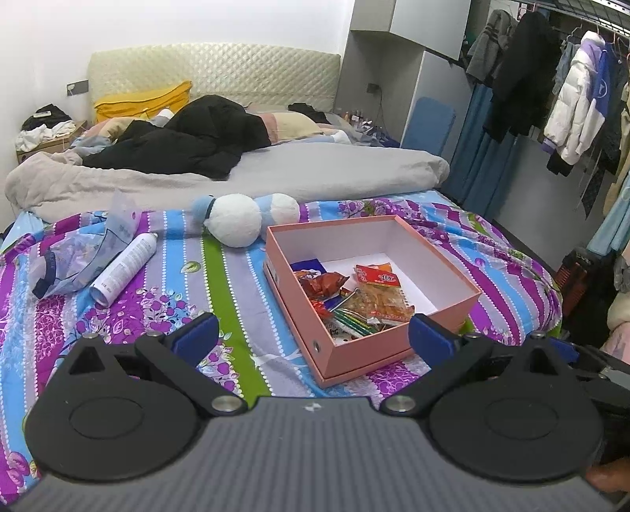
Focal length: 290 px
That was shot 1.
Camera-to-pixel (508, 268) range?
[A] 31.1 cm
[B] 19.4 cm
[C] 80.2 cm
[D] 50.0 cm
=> C
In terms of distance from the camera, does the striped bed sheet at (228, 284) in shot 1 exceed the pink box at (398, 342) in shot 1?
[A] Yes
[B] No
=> A
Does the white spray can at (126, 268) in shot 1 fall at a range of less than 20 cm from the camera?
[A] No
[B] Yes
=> A
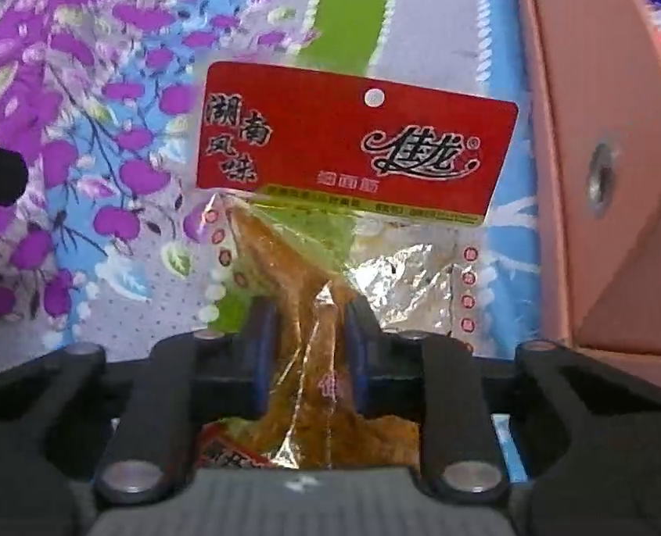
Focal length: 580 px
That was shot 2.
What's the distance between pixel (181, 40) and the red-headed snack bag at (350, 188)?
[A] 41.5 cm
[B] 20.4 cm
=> B
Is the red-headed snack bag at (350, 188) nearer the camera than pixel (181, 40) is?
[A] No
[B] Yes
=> B
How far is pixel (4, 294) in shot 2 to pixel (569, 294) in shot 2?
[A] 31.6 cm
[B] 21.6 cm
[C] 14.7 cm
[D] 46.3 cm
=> B
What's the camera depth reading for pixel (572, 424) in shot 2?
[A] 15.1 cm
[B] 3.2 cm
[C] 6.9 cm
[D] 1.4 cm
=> C
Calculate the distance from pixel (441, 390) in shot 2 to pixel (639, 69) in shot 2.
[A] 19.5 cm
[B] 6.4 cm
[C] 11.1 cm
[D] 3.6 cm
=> C
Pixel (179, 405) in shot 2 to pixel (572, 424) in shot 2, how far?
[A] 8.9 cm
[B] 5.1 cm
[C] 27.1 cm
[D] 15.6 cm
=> B
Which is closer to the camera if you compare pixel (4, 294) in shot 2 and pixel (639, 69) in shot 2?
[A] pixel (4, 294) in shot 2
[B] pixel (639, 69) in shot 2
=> B
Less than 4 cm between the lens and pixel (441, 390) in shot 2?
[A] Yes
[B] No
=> B
